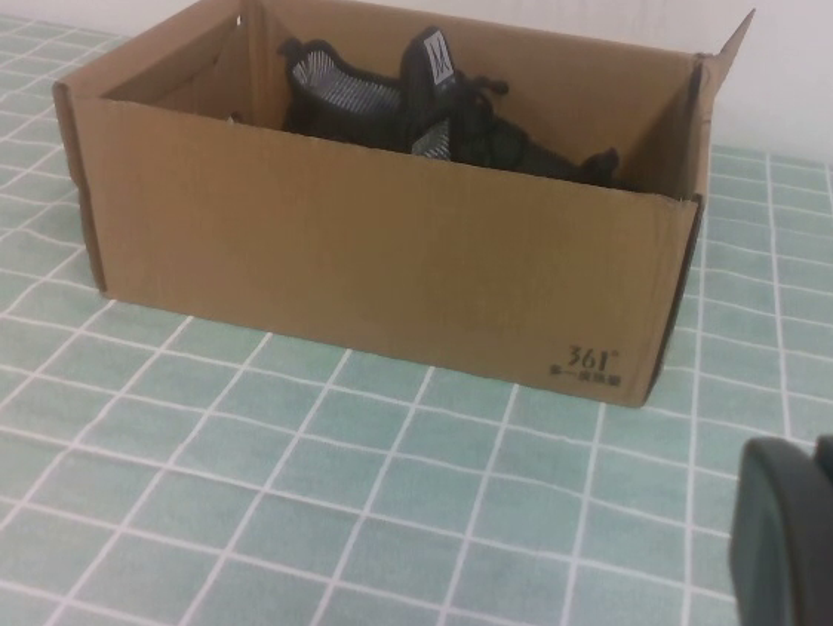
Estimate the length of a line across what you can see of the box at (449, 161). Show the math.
True size: about 31.7 cm
Opposite edges: (61, 81), (699, 213)
Size in pixels = sqrt((699 - 61)^2 + (213 - 81)^2) = 652 px
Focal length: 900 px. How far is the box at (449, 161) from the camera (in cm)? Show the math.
Depth = focal length * true size / size in pixels = 900 * 31.7 / 652 = 43.8 cm
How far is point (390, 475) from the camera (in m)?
0.422
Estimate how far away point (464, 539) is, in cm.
39.3
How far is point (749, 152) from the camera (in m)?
0.756
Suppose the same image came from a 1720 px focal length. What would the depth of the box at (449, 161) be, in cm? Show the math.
Depth = focal length * true size / size in pixels = 1720 * 31.7 / 652 = 83.6 cm
